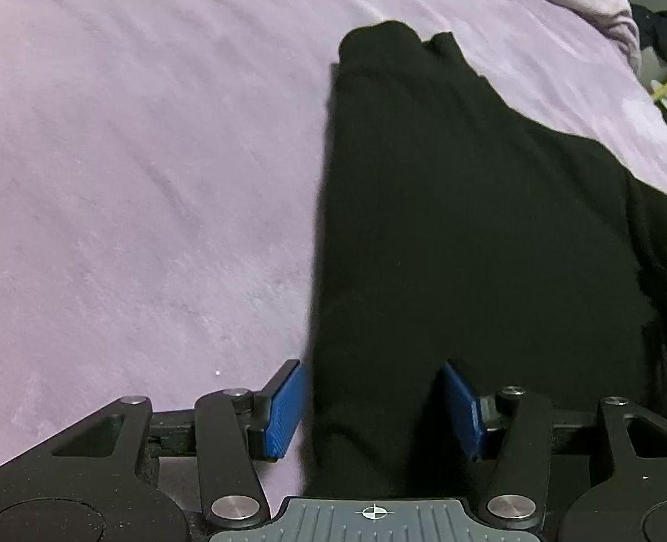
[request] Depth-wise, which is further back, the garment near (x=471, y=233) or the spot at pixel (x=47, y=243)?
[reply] the garment near (x=471, y=233)
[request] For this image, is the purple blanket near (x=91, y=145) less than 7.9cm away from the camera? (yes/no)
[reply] no
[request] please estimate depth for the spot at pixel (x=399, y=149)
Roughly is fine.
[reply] 21cm
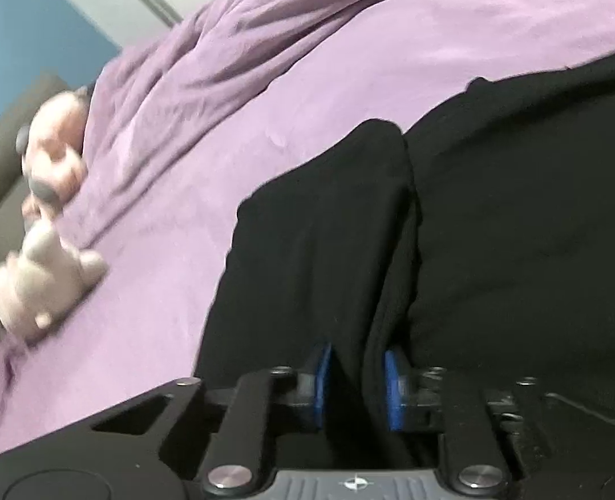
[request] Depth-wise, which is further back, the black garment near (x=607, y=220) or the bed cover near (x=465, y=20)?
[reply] the bed cover
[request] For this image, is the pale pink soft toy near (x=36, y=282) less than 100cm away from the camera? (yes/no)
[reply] yes
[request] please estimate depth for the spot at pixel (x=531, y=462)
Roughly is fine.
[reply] 6cm
